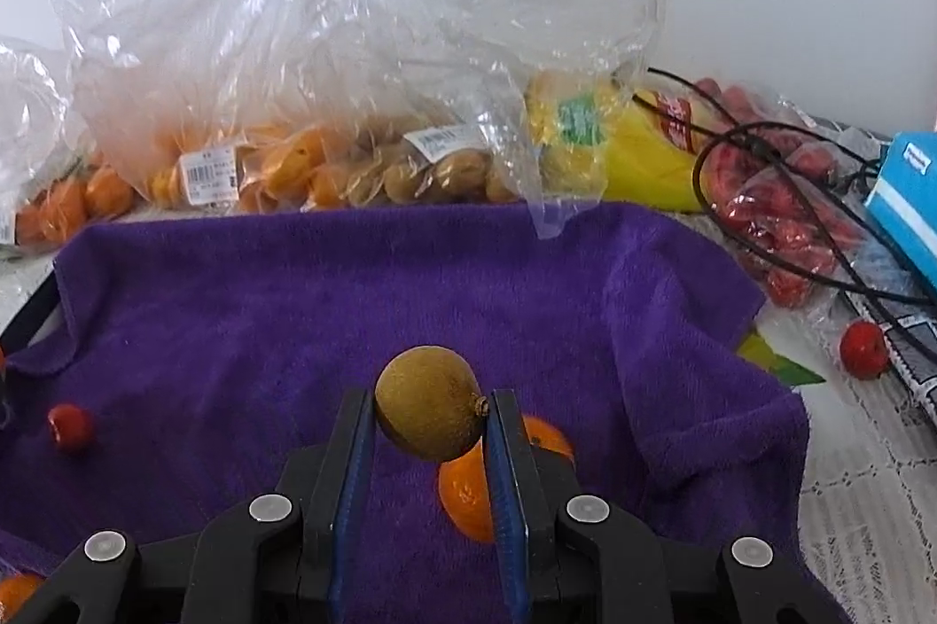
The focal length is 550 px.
**Question:** the brown-green kiwi @ x=430, y=405 how wide
Measure in meters.
**Answer:** 0.023 m

**Question:** Work out which of the brown-green kiwi @ x=430, y=405 and the small red fruit @ x=863, y=349 is closer to the camera.
**Answer:** the brown-green kiwi

